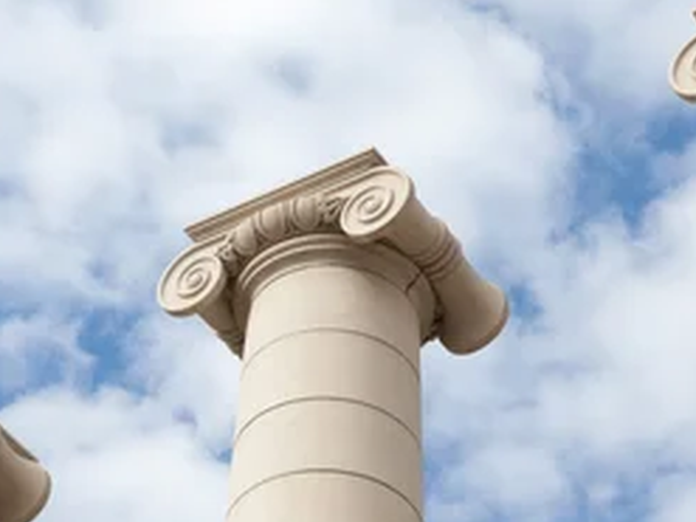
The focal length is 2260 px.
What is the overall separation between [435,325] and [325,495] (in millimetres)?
10773

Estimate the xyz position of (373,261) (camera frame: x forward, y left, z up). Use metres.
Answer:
(63.17, -0.71, 0.00)

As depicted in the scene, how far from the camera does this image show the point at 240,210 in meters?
64.9

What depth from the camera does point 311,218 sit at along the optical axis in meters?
63.1

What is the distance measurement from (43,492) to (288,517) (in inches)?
799

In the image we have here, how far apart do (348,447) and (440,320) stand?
9.24 m

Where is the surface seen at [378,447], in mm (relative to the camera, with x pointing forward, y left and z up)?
(58452, -795, -4807)

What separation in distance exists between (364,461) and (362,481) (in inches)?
27.1

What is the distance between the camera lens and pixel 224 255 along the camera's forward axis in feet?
211

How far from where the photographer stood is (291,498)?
56860 mm

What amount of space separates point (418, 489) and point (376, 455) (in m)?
1.90

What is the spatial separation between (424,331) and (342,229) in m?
4.93

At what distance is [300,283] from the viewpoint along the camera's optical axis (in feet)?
205

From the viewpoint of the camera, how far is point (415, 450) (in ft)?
197

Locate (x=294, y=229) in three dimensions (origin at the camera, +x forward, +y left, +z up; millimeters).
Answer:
(63456, 1487, 862)

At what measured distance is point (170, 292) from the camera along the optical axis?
65208 mm

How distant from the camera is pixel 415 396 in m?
61.7

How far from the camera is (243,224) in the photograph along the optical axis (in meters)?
64.2
